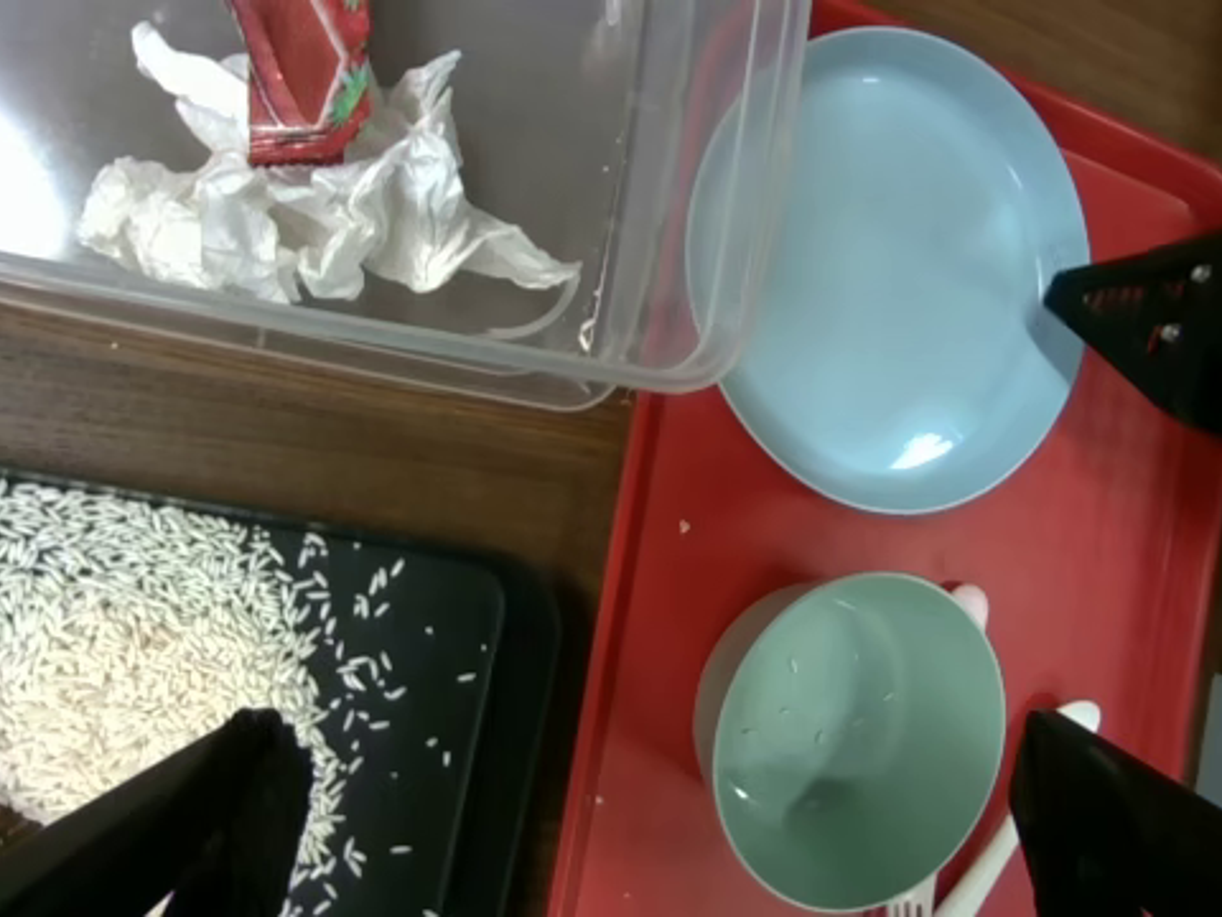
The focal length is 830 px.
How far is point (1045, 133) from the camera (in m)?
0.341
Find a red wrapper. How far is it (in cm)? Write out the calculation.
Position in the image: (299, 141)
Edge pixels: (250, 82), (370, 82)
Apparent size = 370 - 250 = 120 px
True size ≈ 3.0 cm
Depth = focal length * true size / apparent size = 830 * 3.0 / 120 = 20.8 cm
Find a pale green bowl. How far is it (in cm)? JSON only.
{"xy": [849, 714], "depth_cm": 33.2}
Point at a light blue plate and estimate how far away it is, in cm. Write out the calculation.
Position in the image: (899, 383)
Edge pixels: (868, 507), (980, 63)
Apparent size = sqrt((980 - 868)^2 + (507 - 63)^2) = 458 px
True size ≈ 18.1 cm
Depth = focal length * true size / apparent size = 830 * 18.1 / 458 = 32.8 cm
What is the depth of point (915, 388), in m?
0.340
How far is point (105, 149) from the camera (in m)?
0.240
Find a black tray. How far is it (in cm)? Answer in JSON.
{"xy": [464, 594], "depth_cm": 28.0}
